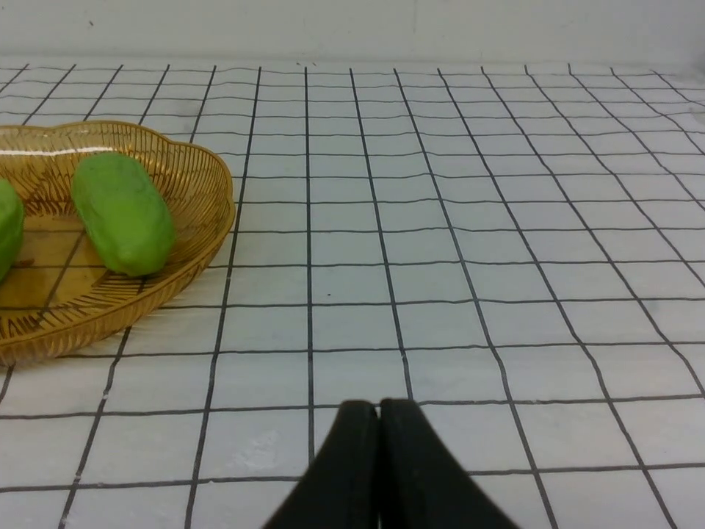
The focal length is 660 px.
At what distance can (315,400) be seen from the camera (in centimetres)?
32.1

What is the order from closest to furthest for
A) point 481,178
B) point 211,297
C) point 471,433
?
point 471,433, point 211,297, point 481,178

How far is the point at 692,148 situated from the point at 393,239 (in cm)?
31.4

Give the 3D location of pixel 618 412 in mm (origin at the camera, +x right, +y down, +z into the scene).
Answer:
(129, 72, 322)

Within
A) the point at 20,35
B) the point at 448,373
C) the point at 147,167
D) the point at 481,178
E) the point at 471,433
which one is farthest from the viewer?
the point at 20,35

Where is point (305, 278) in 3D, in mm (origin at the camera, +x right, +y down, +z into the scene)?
(-28, 9, 406)

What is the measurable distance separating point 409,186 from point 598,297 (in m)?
0.172

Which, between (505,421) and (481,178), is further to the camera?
(481,178)

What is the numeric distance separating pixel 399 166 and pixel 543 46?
12.74 inches

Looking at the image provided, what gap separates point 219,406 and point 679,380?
234 millimetres

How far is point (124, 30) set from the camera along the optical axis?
73.4 cm

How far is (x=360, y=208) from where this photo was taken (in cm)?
48.0

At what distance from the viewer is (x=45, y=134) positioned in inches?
18.64

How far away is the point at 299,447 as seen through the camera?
298 millimetres

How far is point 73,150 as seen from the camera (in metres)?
0.474

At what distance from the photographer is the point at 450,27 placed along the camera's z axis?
74.1 cm

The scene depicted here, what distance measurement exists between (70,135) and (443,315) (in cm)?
29.4

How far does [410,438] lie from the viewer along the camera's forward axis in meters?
0.098

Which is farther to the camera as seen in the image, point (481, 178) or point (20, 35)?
point (20, 35)

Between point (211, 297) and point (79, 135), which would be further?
point (79, 135)

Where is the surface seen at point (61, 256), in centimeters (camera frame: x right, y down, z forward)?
(-18.0, -0.5, 41.5)

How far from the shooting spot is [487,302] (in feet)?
1.288

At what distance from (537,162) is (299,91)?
0.254m
